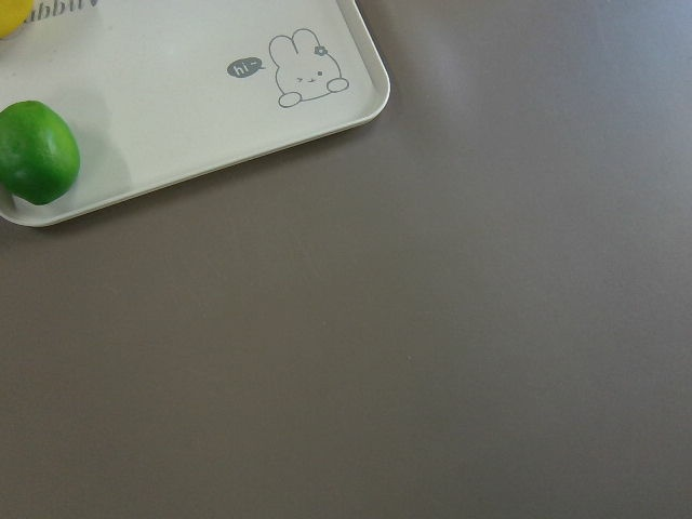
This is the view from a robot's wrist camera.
From the viewpoint of this photo, the spot at (x=224, y=56) is 15.6 inches away.
From the spot at (x=209, y=500) to the spot at (x=335, y=144) it is 10.6 inches.
The distance separating the spot at (x=558, y=258) and the spot at (x=275, y=125) is roughly 9.7 inches.
